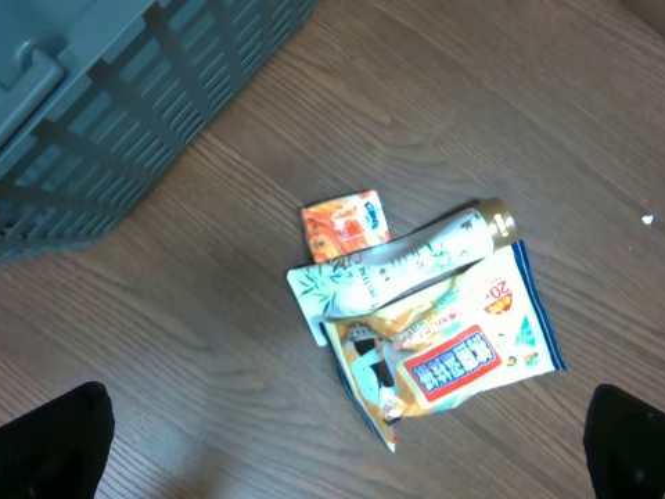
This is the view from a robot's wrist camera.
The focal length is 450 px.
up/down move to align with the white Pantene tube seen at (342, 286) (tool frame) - down by 14cm
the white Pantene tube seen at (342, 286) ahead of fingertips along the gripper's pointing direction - 28cm
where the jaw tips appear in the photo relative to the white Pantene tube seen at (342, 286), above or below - below
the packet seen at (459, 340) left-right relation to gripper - right
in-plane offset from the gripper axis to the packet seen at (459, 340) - right by 11cm and down by 19cm
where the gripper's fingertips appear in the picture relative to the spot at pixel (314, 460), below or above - above
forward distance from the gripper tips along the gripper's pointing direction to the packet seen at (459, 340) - 27cm
